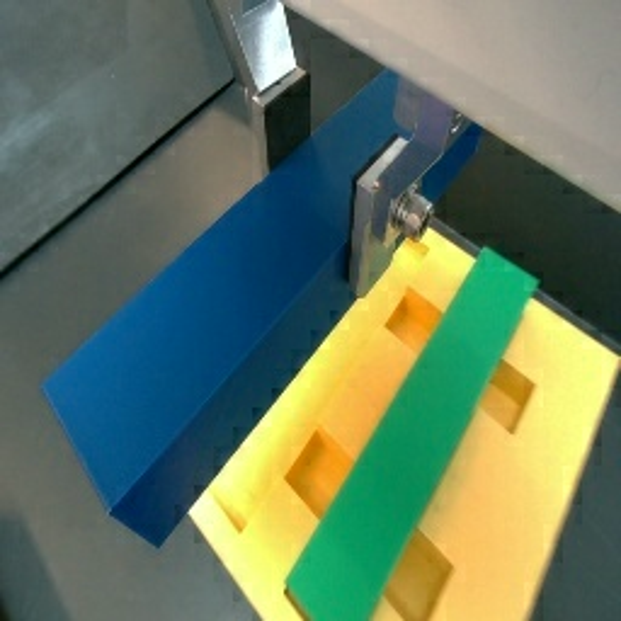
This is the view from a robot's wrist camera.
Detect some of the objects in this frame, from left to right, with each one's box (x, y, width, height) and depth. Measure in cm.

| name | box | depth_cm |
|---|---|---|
| yellow tray | [192, 230, 427, 391] | 20.0 |
| green rectangular block | [286, 250, 250, 371] | 17.9 |

